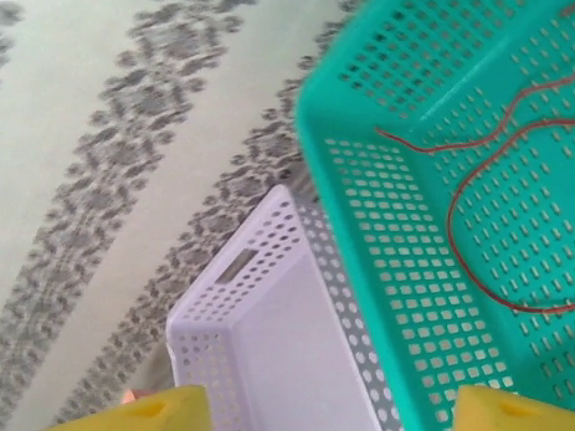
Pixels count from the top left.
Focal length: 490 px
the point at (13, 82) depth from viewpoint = 14.4 in.
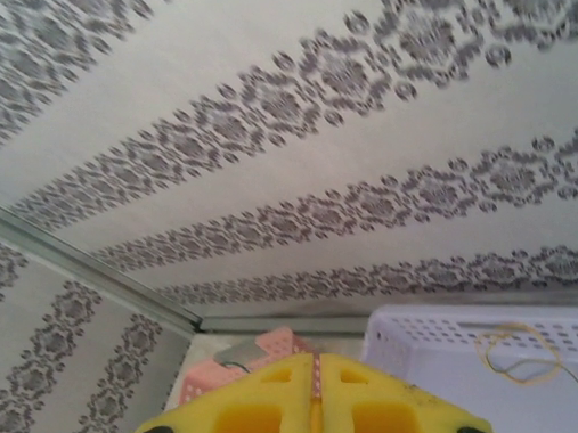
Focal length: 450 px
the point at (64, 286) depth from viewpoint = 30.2 in.
